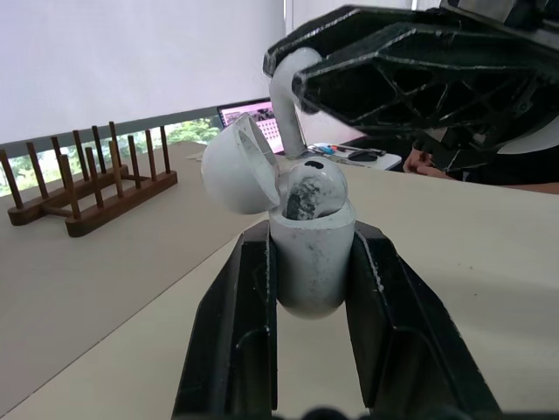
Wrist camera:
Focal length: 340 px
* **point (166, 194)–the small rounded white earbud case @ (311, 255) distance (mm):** 470
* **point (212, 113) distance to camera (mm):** 994
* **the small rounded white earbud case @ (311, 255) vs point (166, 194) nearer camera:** small rounded white earbud case @ (311, 255)
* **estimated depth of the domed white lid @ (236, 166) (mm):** 71
